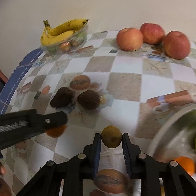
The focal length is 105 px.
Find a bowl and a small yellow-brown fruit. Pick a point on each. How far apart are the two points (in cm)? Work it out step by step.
Bowl: pixel (167, 132), depth ~ 12.2 cm
Small yellow-brown fruit: pixel (111, 139), depth ~ 11.3 cm
Gap across the image ~ 7.4 cm
Depth gap = 12.2 - 11.3 = 0.9 cm
Distance = sqrt(gap across the image**2 + depth gap**2) = sqrt(7.4**2 + 0.9**2) = 7.5 cm
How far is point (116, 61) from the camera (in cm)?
22.8
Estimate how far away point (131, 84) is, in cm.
19.4
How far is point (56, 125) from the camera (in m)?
0.12
